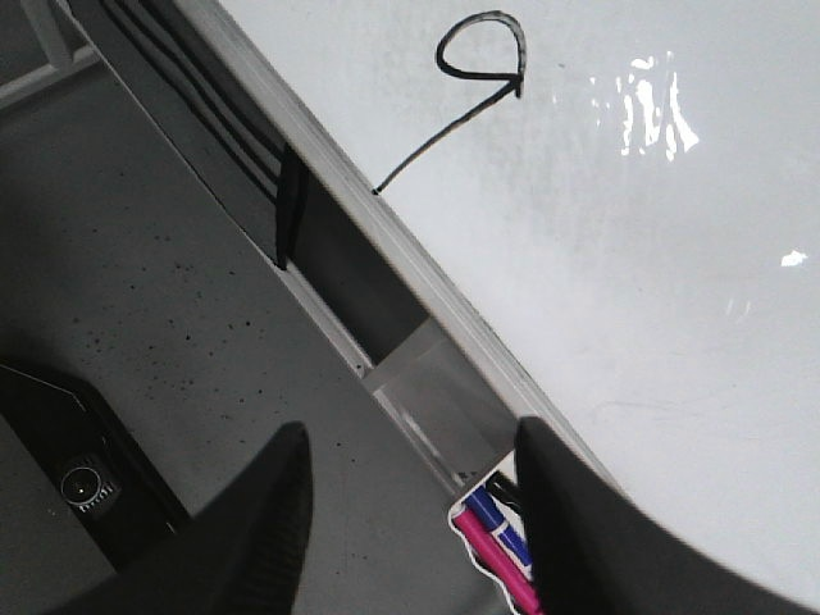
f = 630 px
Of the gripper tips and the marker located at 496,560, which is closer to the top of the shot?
the gripper tips
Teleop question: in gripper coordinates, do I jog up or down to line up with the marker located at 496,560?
down
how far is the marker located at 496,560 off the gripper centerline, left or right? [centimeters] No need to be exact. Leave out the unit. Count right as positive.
+6
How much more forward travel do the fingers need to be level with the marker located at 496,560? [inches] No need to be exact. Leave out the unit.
10
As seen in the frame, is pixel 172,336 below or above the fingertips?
above
